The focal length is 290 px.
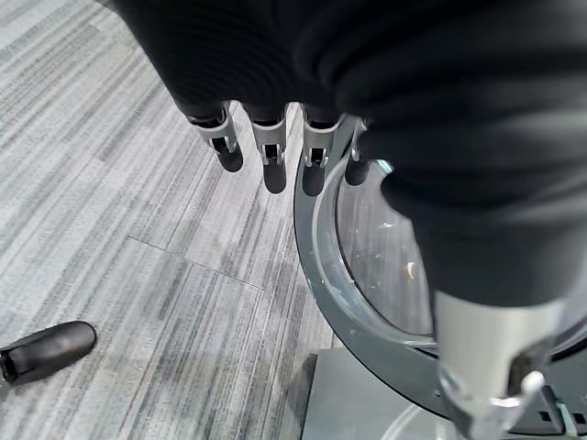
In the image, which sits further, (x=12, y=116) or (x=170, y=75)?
(x=12, y=116)

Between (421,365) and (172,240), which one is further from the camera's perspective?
(172,240)

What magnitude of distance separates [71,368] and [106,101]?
20.39 inches

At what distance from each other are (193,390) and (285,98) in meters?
0.536

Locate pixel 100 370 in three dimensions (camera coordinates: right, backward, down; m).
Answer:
(-0.304, -0.436, 0.204)

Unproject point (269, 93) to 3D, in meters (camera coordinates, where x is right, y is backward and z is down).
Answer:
(-0.008, -0.076, -0.038)

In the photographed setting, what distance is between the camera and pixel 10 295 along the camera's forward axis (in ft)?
1.358

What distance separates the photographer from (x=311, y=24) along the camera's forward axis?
0.052 meters

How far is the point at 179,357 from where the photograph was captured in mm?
493

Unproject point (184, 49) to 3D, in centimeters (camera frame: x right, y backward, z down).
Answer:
(-2.6, -6.4, -4.2)

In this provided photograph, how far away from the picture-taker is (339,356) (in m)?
0.548

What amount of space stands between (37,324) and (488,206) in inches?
22.58

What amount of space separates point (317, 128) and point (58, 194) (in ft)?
1.848

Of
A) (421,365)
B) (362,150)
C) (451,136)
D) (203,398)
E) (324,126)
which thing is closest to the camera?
(451,136)

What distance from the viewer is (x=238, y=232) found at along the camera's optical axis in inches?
25.31

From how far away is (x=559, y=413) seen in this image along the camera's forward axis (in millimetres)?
240

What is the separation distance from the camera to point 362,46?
5.1cm

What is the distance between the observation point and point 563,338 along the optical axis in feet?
0.767

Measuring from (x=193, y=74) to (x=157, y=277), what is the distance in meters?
0.518

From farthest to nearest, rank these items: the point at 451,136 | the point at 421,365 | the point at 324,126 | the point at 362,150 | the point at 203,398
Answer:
the point at 203,398 > the point at 421,365 > the point at 324,126 > the point at 362,150 > the point at 451,136

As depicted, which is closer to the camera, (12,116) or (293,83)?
(293,83)

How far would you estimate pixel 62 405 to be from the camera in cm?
40.1

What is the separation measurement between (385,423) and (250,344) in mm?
277
